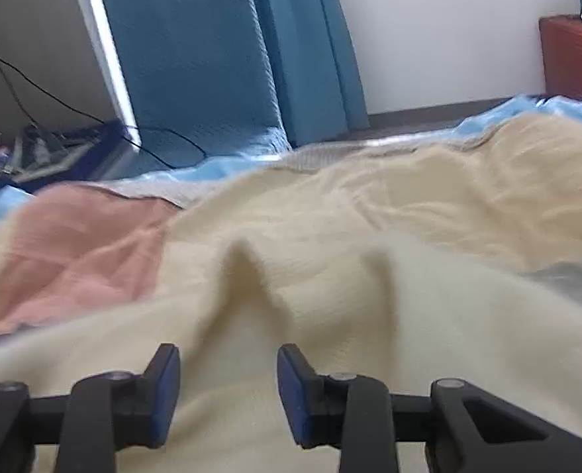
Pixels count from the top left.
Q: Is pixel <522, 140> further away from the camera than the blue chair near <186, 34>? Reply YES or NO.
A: NO
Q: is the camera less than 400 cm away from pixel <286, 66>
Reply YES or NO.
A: YES
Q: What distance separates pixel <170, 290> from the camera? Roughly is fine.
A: 34 cm
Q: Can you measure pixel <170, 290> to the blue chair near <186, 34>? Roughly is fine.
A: 86 cm
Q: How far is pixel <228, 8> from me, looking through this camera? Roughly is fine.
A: 100 cm
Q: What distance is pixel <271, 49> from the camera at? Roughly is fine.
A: 169 cm
